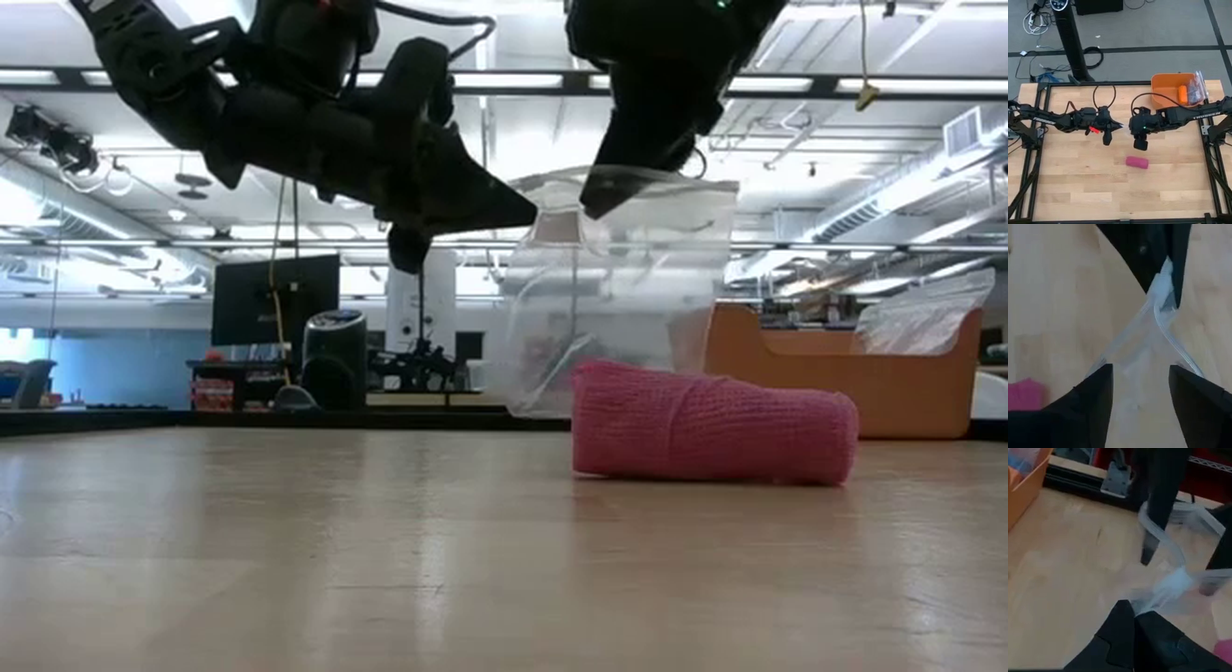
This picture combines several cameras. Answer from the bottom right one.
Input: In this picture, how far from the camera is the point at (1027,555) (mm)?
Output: 358 mm
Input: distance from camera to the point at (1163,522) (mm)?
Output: 139 mm
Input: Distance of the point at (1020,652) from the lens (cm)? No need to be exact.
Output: 25 cm
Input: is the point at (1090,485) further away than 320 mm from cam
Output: yep
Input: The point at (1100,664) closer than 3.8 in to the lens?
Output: yep
